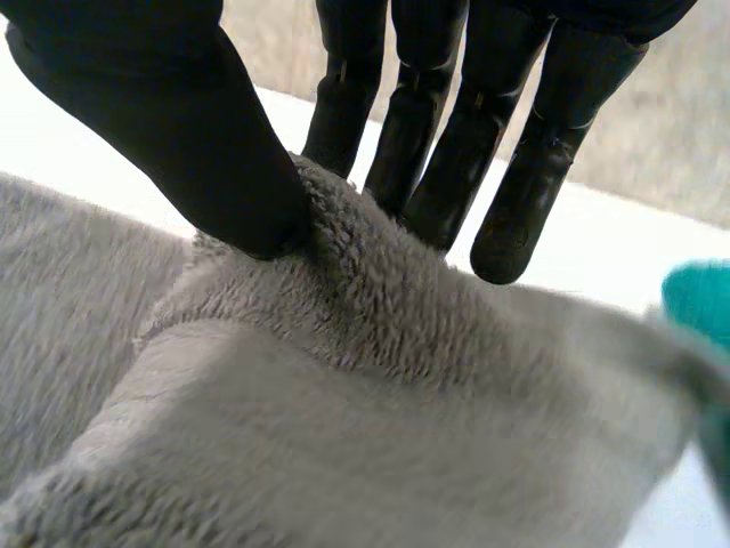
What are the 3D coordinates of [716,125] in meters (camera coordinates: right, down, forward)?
(0.367, -0.150, 0.459)

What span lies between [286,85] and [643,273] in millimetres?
504

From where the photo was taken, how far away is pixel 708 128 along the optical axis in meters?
0.46

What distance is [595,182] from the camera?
52.4 cm

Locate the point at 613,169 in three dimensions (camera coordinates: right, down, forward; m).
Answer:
(0.289, -0.115, 0.511)

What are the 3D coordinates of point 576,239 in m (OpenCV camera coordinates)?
(0.169, -0.024, 0.350)

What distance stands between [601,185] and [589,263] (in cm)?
26.1

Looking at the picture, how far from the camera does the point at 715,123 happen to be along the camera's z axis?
45.9 cm

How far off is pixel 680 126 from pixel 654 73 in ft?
0.20

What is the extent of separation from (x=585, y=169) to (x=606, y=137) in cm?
4.0

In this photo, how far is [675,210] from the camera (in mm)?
504

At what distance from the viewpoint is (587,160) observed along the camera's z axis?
1.697 ft

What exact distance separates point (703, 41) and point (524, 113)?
17.3 cm

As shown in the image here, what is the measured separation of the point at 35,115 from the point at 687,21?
1.917ft

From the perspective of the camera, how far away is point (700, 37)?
43.7 centimetres

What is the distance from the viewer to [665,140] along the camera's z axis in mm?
481

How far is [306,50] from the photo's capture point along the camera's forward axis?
0.59 m

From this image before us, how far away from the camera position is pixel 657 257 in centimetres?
35.6
